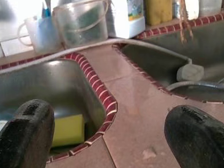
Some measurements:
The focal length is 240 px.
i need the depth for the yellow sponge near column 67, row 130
Roughly 0.480 m from the viewpoint.
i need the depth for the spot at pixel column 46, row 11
Roughly 0.498 m from the viewpoint.
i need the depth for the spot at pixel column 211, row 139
Roughly 0.074 m from the viewpoint.
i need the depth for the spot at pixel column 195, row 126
Roughly 0.084 m from the viewpoint.
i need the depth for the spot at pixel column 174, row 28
Roughly 0.595 m from the viewpoint.
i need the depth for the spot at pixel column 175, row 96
Roughly 0.308 m from the viewpoint.
